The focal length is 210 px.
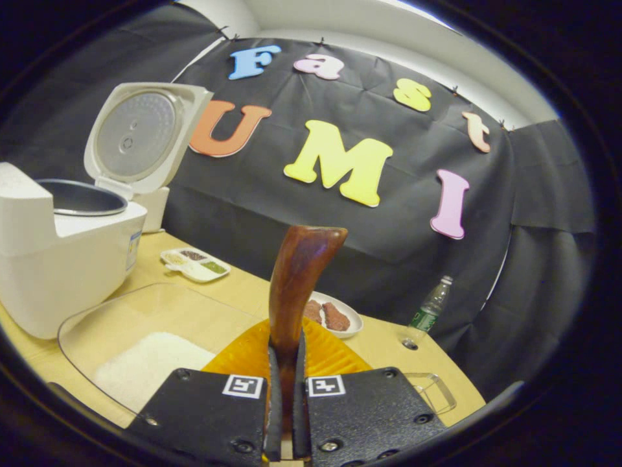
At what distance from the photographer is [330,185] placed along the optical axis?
74.0cm

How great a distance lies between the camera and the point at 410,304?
0.739 m

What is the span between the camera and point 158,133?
240 mm

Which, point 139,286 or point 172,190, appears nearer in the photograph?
point 139,286

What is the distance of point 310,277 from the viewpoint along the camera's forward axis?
8.5cm

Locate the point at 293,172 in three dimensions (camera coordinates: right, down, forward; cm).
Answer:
(-6.1, -25.4, 73.2)

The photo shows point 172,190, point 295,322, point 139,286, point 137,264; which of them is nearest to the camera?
point 295,322

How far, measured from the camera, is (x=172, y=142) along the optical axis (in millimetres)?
258

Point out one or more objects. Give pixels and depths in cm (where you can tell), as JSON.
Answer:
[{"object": "open cooker", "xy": [56, 259]}, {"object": "spoon", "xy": [297, 285], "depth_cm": 8.4}, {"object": "clear tray", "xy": [127, 324]}]

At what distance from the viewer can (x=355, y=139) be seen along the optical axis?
73.8cm

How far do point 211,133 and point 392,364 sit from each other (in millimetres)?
1030

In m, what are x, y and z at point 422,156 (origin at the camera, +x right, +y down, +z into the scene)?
(0.483, -0.363, 0.733)

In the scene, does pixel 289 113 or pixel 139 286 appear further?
pixel 289 113

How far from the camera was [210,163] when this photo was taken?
2.263ft

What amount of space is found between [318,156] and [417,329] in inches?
28.32

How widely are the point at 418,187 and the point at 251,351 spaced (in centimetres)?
83.6

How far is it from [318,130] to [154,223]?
728mm

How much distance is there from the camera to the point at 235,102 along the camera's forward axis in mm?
680
